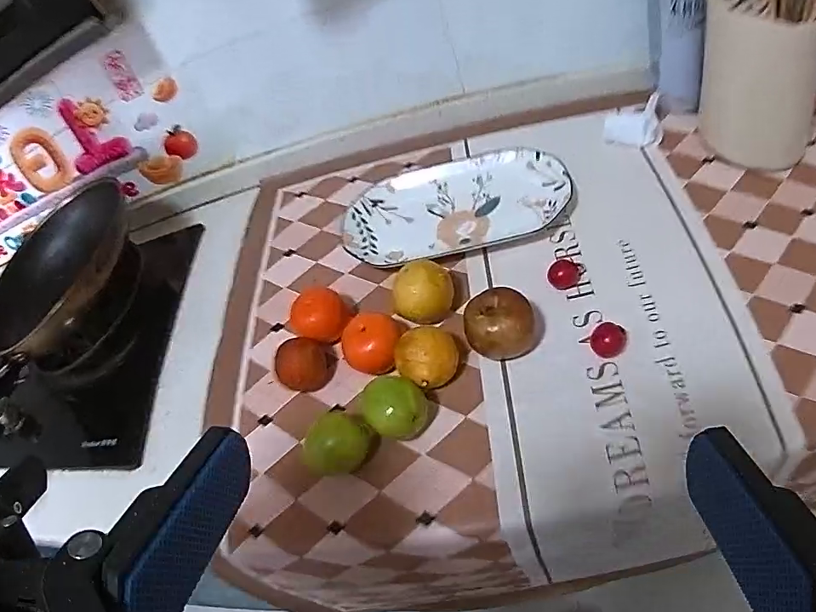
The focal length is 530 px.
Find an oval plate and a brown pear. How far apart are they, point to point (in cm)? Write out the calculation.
Oval plate: pixel (523, 188), depth ≈ 62.8 cm
Brown pear: pixel (499, 322), depth ≈ 45.8 cm
Gap in the image plane ≈ 15.2 cm
Depth gap = 62.8 − 45.8 = 17.0 cm
Total distance = √(gap in the image plane² + depth gap²) = √(15.2² + 17.0²) = 22.8 cm
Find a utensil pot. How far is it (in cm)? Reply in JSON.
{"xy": [761, 86], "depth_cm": 49.3}
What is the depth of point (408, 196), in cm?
66.0
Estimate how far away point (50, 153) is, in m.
0.667
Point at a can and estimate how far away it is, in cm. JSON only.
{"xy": [676, 43], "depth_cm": 59.7}
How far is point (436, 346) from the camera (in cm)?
46.1
